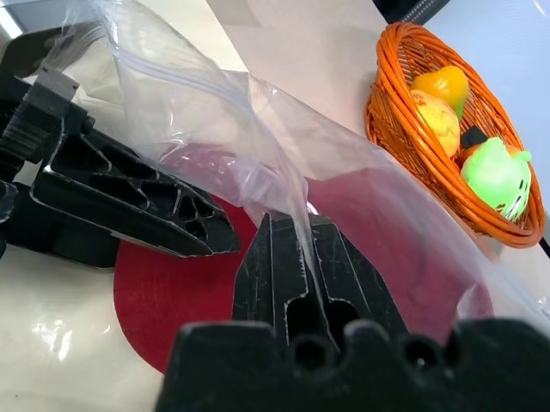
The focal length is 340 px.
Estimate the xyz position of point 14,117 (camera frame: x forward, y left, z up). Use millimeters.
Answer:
(95, 74, 25)

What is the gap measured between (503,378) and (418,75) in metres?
0.434

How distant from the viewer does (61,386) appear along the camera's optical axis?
0.445ft

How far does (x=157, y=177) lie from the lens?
0.118 metres

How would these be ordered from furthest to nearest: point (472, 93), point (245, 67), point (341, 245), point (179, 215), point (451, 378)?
1. point (472, 93)
2. point (245, 67)
3. point (179, 215)
4. point (341, 245)
5. point (451, 378)

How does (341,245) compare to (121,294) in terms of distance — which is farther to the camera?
(121,294)

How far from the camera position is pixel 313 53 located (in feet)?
1.239

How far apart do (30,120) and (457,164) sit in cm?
42.0

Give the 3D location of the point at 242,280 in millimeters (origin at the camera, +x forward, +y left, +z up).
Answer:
(70, 6, -15)

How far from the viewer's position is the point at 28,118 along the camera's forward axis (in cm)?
9.7

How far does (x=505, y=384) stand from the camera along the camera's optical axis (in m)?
0.048

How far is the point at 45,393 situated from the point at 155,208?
9.3 centimetres

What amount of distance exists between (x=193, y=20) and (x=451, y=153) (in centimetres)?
26.8

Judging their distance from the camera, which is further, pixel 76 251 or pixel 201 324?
pixel 76 251

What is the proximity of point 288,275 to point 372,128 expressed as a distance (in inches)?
12.00

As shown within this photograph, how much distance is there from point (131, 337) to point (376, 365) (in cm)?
13.1

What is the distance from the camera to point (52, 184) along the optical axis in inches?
3.47

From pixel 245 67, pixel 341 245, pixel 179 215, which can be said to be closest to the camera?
pixel 341 245

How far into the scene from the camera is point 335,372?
53 millimetres

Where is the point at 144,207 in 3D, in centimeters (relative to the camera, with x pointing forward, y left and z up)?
(10.5, 3.9, 0.0)

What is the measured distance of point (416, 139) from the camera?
0.279 meters

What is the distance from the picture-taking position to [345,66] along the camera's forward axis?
1.331 ft

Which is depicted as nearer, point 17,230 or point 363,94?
point 17,230
